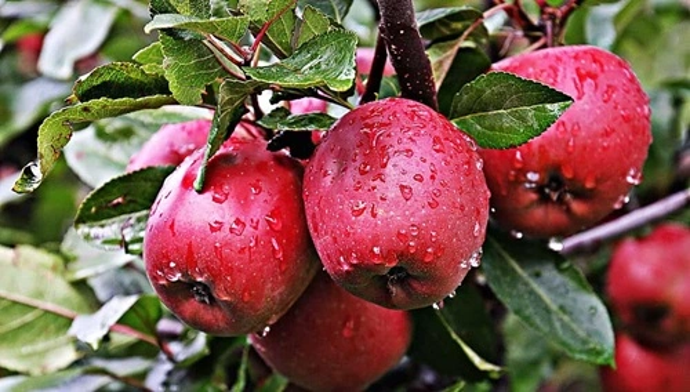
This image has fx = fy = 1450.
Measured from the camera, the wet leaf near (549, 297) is 63.9 cm away.
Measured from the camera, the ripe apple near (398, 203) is 49.5 cm away.
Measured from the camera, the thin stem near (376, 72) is 55.3 cm away.
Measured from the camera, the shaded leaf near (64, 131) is 52.0 cm away.
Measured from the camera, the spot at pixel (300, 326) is 59.0 cm away.
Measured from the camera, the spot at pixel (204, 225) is 51.7 cm away.
